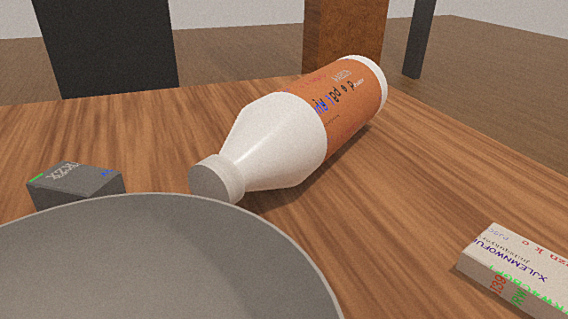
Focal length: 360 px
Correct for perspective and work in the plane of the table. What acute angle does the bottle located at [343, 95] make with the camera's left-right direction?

approximately 57 deg

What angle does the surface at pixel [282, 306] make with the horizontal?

approximately 63 deg

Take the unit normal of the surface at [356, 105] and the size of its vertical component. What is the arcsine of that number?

approximately 22 deg

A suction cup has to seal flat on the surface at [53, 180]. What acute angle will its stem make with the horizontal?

approximately 90 deg

